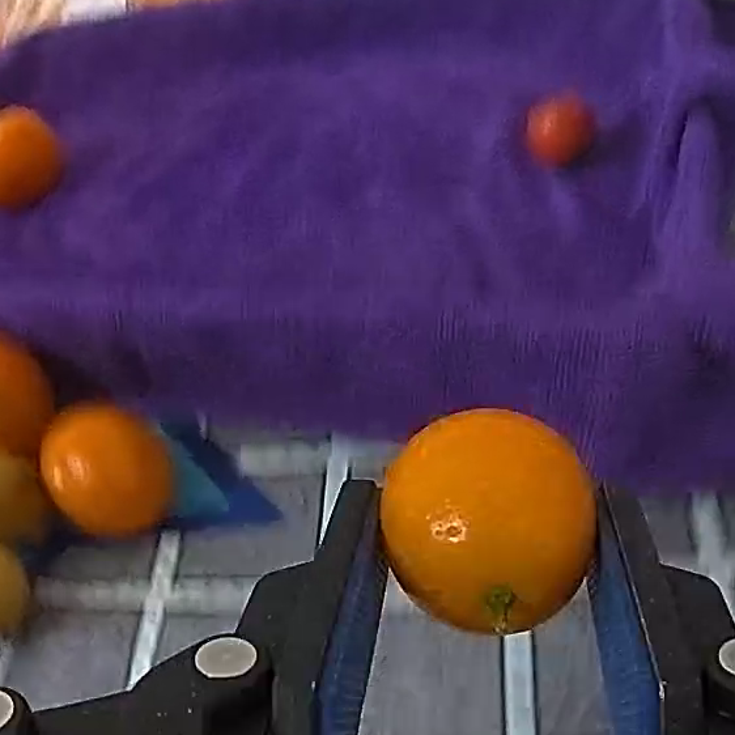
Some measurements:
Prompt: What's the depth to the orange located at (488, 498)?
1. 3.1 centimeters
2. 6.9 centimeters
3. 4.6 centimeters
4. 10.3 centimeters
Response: 4. 10.3 centimeters

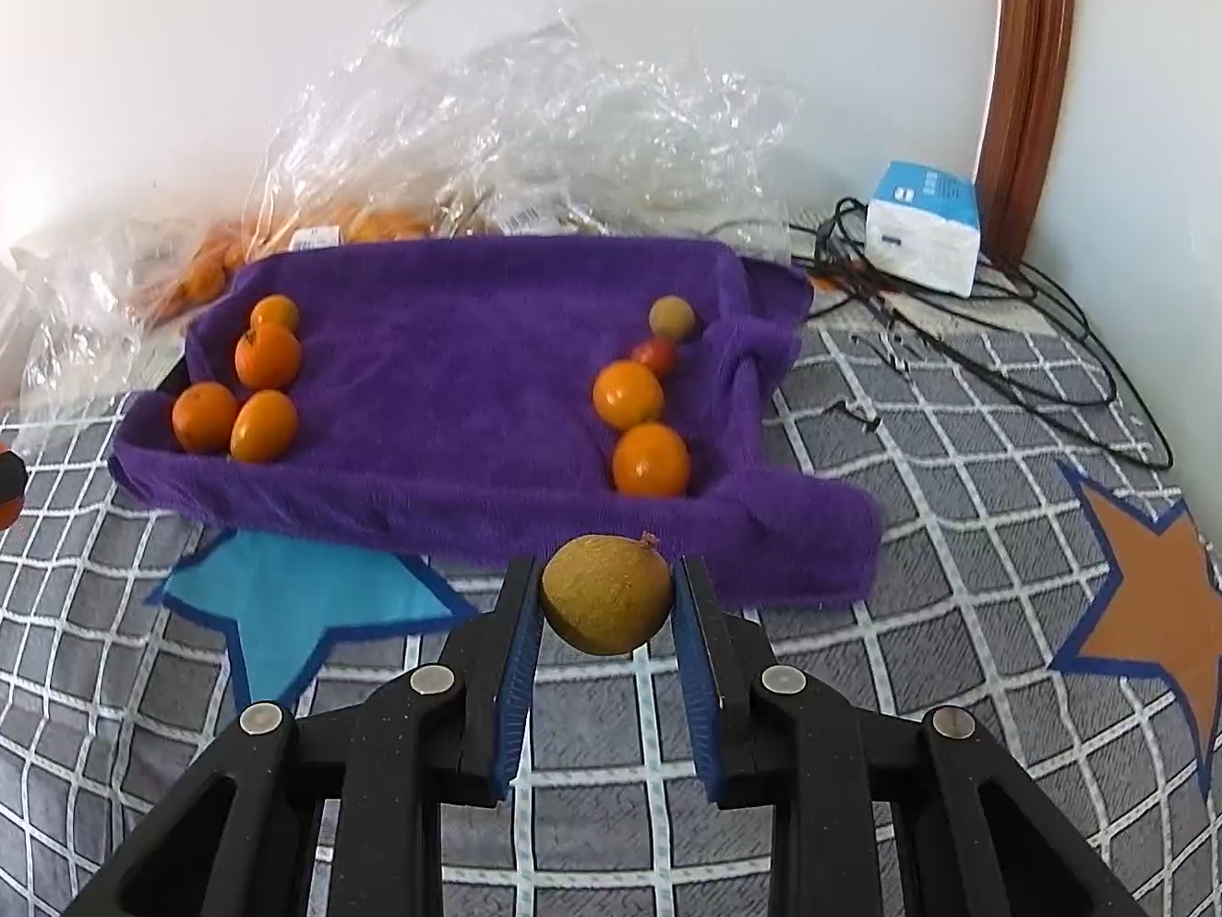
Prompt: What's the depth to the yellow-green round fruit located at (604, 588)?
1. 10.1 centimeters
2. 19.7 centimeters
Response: 1. 10.1 centimeters

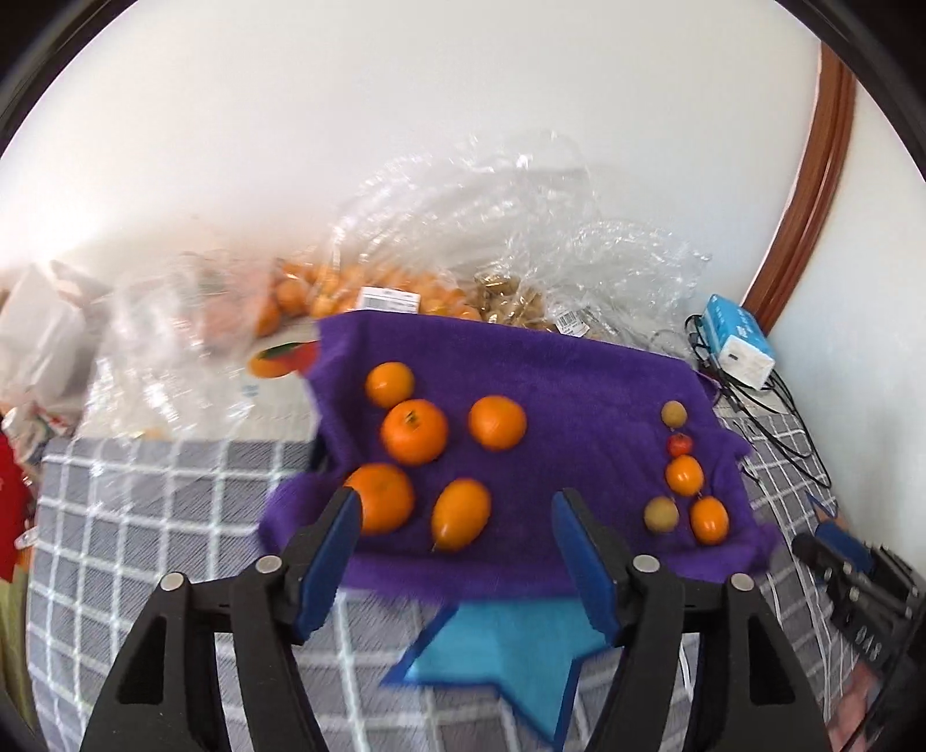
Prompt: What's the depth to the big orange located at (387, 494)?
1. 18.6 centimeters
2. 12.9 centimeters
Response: 1. 18.6 centimeters

